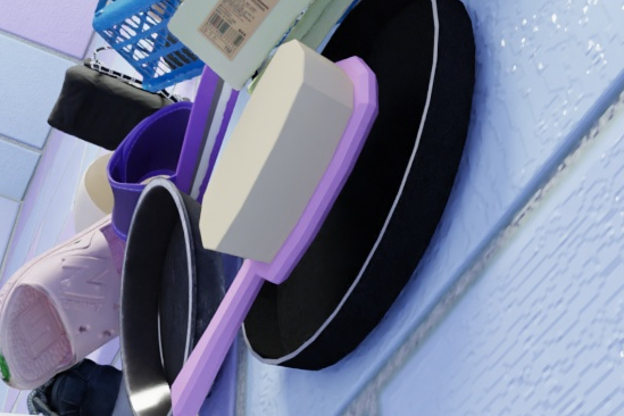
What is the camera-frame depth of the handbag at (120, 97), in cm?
114.9
